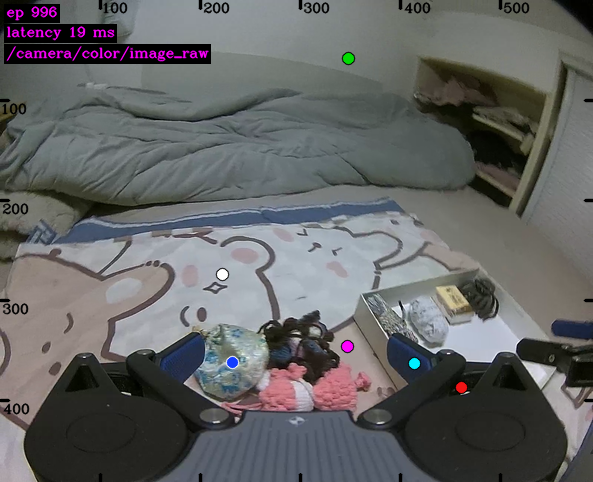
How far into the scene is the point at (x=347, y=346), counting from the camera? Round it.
approximately 15 inches
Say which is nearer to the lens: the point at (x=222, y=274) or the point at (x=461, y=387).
the point at (x=461, y=387)
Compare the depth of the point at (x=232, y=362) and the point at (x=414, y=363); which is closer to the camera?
the point at (x=414, y=363)
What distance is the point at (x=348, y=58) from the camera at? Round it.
approximately 41 inches
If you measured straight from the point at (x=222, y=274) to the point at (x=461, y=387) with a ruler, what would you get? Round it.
approximately 16 inches
